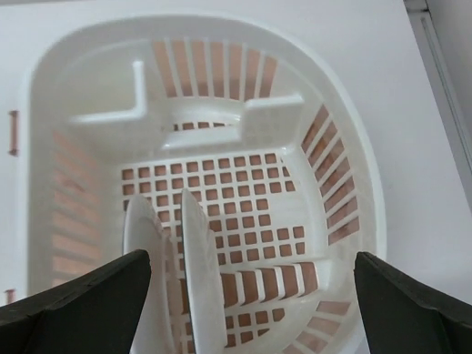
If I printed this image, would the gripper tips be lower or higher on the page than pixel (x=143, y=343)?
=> Higher
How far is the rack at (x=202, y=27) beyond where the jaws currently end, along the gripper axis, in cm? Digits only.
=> 31.8
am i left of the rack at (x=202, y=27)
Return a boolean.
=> False
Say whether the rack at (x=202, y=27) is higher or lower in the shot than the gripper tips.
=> Higher
